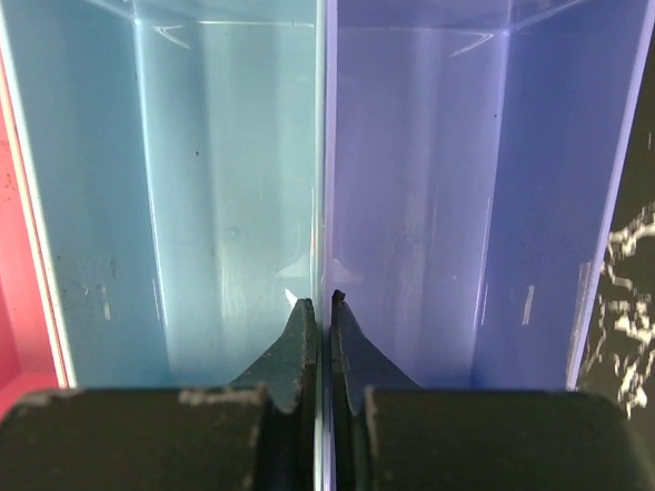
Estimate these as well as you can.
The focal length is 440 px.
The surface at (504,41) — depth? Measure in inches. 6.0 in
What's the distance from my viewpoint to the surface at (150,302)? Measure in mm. 174 mm
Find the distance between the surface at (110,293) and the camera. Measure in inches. 5.7 in
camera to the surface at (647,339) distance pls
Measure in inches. 7.8 in
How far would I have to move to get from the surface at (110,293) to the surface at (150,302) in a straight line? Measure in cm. 2.9 cm
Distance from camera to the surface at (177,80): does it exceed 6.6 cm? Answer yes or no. yes
